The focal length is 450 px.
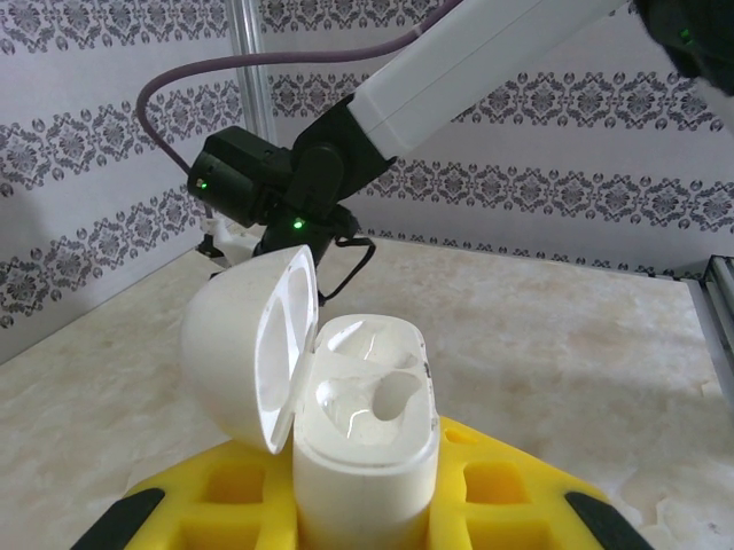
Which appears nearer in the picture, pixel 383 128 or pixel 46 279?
pixel 383 128

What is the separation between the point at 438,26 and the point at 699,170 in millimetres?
500

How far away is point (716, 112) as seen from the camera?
28.4cm

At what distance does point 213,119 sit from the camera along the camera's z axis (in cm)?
73.9

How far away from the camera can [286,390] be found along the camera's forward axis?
6.7cm

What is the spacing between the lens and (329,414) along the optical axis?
0.066 metres

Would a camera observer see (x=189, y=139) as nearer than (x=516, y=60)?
No

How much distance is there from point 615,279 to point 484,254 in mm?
174

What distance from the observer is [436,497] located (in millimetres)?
60

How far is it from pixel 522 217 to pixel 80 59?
2.090ft

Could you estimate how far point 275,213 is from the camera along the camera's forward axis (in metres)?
0.371

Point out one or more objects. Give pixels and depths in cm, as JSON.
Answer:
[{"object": "open white charging case", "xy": [367, 418], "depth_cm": 6.7}]

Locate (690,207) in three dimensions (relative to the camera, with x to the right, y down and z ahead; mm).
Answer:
(451, -96, 606)

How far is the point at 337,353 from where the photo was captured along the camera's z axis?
0.259 feet

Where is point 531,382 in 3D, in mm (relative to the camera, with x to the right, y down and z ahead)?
(166, 100, 434)

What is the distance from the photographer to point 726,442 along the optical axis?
361 millimetres

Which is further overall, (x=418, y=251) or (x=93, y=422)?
(x=418, y=251)

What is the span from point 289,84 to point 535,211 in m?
0.461
